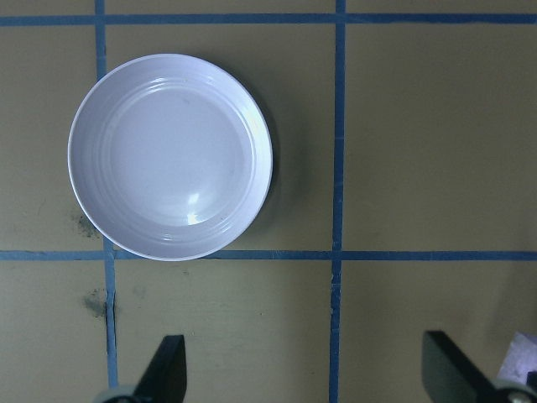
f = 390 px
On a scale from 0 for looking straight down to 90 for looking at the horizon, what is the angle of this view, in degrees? approximately 5°
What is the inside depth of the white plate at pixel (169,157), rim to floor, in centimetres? approximately 2.3cm
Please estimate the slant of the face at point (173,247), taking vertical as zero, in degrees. approximately 41°
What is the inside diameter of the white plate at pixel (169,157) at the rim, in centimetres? approximately 19.1cm
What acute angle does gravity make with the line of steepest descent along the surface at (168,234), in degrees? approximately 68°
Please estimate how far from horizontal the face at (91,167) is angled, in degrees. approximately 34°
